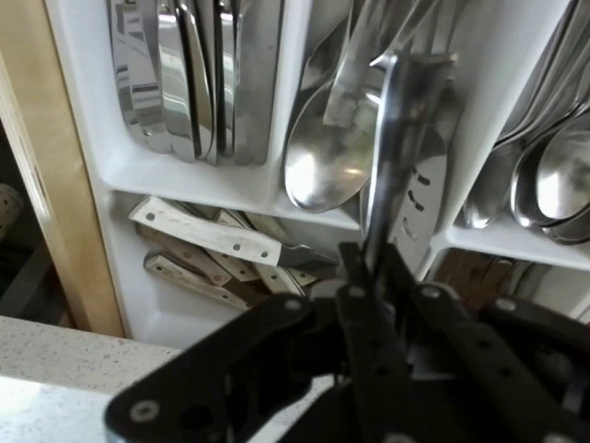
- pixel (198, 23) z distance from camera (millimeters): 254
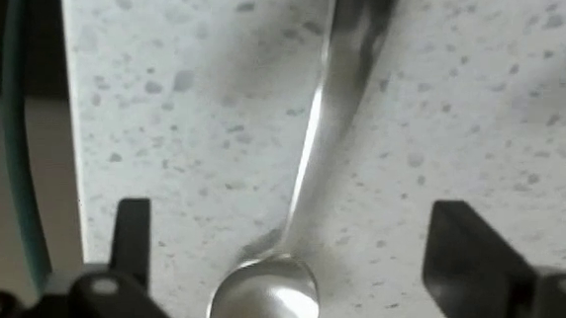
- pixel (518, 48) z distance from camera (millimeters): 159
